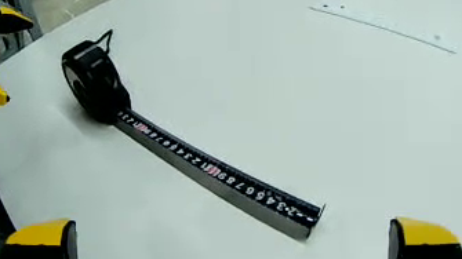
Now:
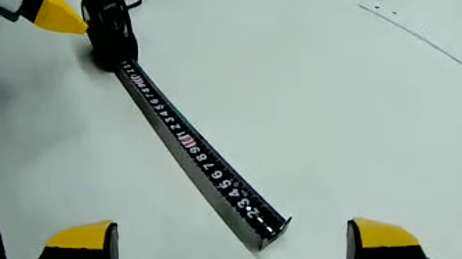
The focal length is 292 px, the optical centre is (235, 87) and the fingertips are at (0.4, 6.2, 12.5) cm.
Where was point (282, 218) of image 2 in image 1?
[317, 207]
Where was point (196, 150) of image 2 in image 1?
[223, 176]
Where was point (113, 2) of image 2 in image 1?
[99, 58]
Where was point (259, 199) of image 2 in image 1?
[293, 198]
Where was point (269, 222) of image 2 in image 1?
[307, 214]
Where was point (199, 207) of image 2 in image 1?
[243, 221]
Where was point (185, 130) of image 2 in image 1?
[206, 161]
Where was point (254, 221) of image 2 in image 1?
[295, 217]
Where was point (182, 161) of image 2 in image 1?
[214, 189]
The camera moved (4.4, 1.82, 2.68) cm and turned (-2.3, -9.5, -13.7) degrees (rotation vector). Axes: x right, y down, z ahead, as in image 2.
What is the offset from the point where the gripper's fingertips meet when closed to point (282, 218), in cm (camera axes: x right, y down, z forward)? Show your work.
Match in image 1: (317, 207)
Lens distortion: large, but it mostly cancels out here
Corrected for the turn = (317, 207) rotated by (2.3, 9.5, 13.7) degrees = (338, 222)
Shift in x = 338 − 282 = 56 px
Pixels from centre = 338 − 235 = 103 px
Depth = (focal length × move right − pixels from centre × move ahead) / shift = (292 × 4.4 − 103 × 2.68) / 56 = (1284.8 − 276.04) / 56 = 1008.76 / 56 = 18.0 cm
Right of the camera ≈ 3.1 cm
Down from the camera ≈ 8.7 cm
Offset = (right, down, depth) − fingertips = (3.1, 8.7, 18.0) − (0.4, 6.2, 12.5) = (2.7, 2.5, 5.5) cm
Would closing now pinch that exact spot? no
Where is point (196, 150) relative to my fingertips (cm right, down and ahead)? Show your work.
Match in image 1: (223, 176)
Lens distortion: small
Corrected for the turn = (223, 176) rotated by (2.3, 9.5, 13.7) degrees = (252, 164)
Shift in x = 252 − 196 = 56 px
Pixels from centre = 252 − 235 = 17 px
Depth = (focal length × move right − pixels from centre × move ahead) / shift = (292 × 4.4 − 17 × 2.68) / 56 = (1284.8 − 45.56) / 56 = 1239.24 / 56 = 22.1 cm
Right of the camera ≈ -3.0 cm
Down from the camera ≈ 4.9 cm
Offset = (right, down, depth) − fingertips = (-3.0, 4.9, 22.1) − (0.4, 6.2, 12.5) = (-3.4, -1.3, 9.6) cm
Would closing now pinch that exact spot? no
